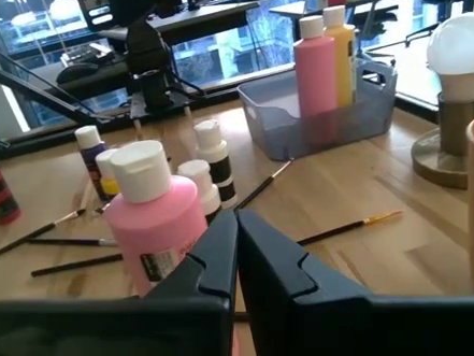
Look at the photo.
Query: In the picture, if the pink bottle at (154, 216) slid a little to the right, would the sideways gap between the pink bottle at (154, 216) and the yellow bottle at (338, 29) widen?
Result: No.
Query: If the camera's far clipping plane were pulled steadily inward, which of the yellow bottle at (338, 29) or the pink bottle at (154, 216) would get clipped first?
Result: The yellow bottle.
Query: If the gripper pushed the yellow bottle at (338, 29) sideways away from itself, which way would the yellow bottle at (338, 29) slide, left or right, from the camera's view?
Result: Right.
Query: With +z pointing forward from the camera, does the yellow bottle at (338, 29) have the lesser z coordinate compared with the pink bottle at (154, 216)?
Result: No.
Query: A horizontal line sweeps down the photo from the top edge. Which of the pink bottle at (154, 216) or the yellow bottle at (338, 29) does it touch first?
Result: The yellow bottle.
